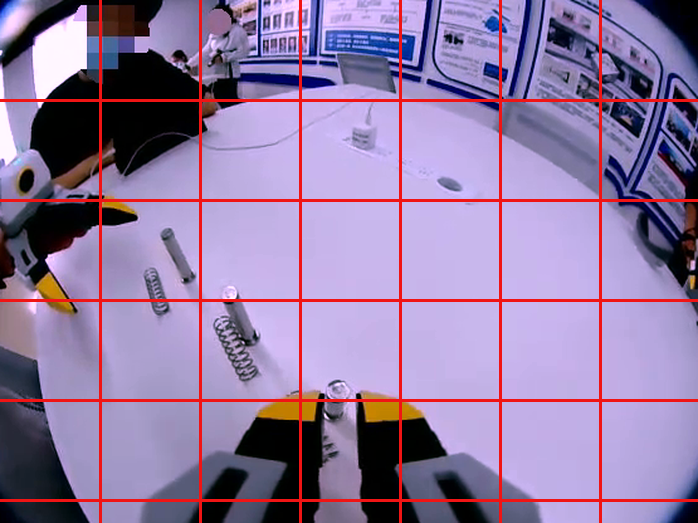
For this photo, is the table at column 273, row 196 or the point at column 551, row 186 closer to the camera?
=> The table at column 273, row 196, by the look of it.
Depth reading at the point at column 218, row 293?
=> Its depth is about 0.213m.
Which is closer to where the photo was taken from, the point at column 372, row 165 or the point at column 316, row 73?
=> Looks like the point at column 372, row 165.
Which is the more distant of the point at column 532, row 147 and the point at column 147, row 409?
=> The more distant is the point at column 532, row 147.
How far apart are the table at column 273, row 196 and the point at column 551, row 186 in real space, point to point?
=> Approximately 0.602m.
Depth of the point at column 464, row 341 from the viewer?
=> It's roughly 0.201m from the lens.
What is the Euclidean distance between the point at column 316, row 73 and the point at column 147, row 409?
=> My estimate is 3.060m.
